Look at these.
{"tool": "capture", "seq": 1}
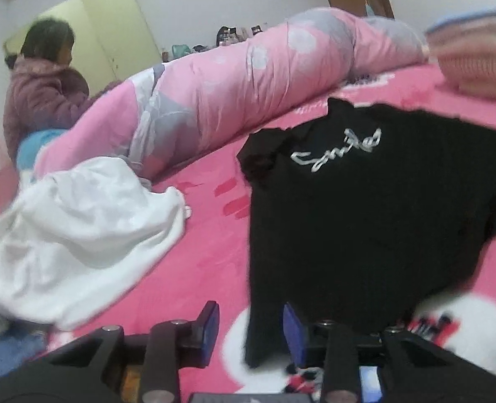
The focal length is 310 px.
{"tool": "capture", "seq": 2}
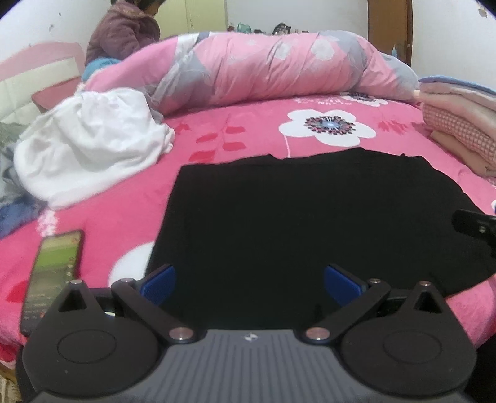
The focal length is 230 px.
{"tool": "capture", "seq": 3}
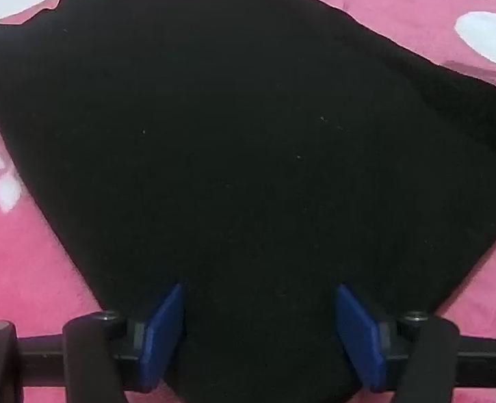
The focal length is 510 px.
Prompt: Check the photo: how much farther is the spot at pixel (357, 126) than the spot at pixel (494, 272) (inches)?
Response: 1.3 inches

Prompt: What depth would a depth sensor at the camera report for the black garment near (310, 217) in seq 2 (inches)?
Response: 9.8 inches

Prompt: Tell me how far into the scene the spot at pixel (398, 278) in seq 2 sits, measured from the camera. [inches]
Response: 6.9 inches

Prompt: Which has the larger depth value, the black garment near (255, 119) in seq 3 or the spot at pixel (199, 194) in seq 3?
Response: The black garment near (255, 119) in seq 3

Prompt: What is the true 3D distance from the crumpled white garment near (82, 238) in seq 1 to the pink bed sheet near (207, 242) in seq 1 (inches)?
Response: 6.9 inches

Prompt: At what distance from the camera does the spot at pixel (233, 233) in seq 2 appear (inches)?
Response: 9.3 inches

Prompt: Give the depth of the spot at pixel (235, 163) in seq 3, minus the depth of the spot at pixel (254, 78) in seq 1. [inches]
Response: -21.2 inches

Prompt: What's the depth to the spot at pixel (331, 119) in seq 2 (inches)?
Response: 20.9 inches

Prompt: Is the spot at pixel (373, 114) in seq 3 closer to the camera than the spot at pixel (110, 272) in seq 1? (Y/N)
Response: Y

